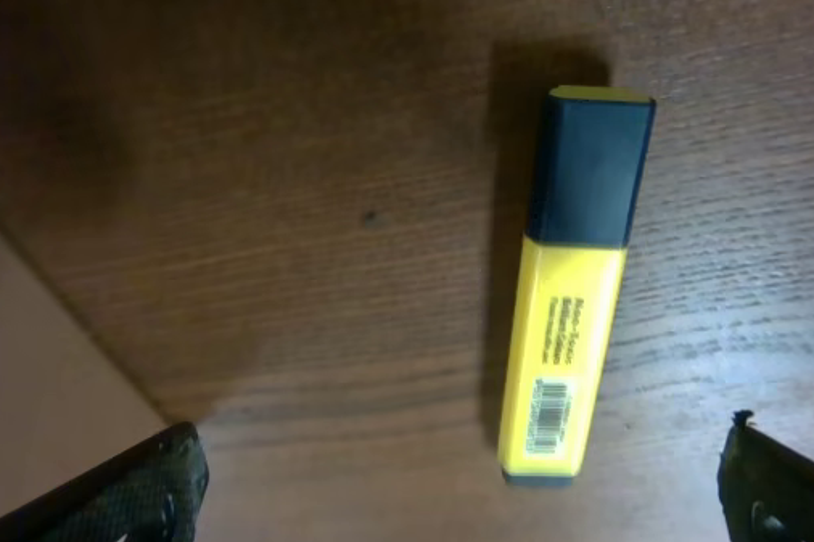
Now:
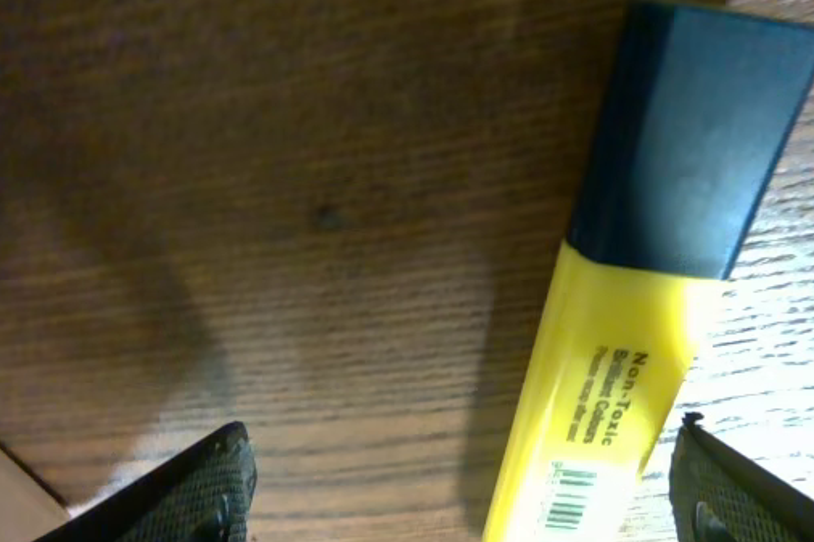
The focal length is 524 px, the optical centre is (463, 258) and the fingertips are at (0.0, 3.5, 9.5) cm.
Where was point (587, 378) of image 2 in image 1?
[548, 320]
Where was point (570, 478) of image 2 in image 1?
[549, 391]
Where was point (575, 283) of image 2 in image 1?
[532, 259]
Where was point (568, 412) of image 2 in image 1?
[540, 344]
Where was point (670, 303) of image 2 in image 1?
[592, 266]
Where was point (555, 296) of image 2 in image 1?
[523, 268]
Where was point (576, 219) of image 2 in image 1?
[529, 218]
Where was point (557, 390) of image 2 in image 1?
[530, 330]
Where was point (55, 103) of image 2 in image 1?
[201, 151]
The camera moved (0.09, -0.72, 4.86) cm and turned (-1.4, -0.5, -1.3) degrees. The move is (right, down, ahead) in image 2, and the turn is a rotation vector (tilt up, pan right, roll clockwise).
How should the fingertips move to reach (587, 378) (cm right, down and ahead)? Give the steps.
In image 1: (548, 320)
Lens distortion: small
Corrected for the turn = (548, 320) rotated by (1.4, 0.5, 1.3) degrees = (551, 309)
Parallax in y = 309 - 378 = -69 px
Pixels from centre = 309 - 258 = 51 px
Depth = (focal length * move down - pixels from centre * move ahead) / parallax = (524 * (-0.72) - 51 * 4.86) / (-69) = (-377.28 - 247.86) / (-69) = -625.14 / (-69) = 9.1 cm
Right of the camera = (x - centre x) * depth / focal length = (587 - 463) * 9.1 / 524 = 2.2 cm
Down from the camera = (y - centre y) * depth / focal length = (378 - 258) * 9.1 / 524 = 2.1 cm
Offset = (right, down, depth) - fingertips = (2.2, 2.1, 9.1) - (0.0, 3.5, 9.5) = (2.2, -1.4, -0.4) cm
Between the fingers? maybe
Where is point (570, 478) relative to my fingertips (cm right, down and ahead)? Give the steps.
In image 1: (549, 391)
Lens distortion: small
Corrected for the turn = (549, 391) rotated by (1.4, 0.5, 1.3) degrees = (550, 380)
Parallax in y = 380 - 478 = -98 px
Pixels from centre = 380 - 258 = 122 px
Depth = (focal length * move down - pixels from centre * move ahead) / parallax = (524 * (-0.72) - 122 * 4.86) / (-98) = (-377.28 - 592.92) / (-98) = -970.2 / (-98) = 9.9 cm
Right of the camera = (x - centre x) * depth / focal length = (570 - 463) * 9.9 / 524 = 2.0 cm
Down from the camera = (y - centre y) * depth / focal length = (478 - 258) * 9.9 / 524 = 4.2 cm
Offset = (right, down, depth) - fingertips = (2.0, 4.2, 9.9) - (0.0, 3.5, 9.5) = (2.0, 0.7, 0.4) cm
Between the fingers? maybe
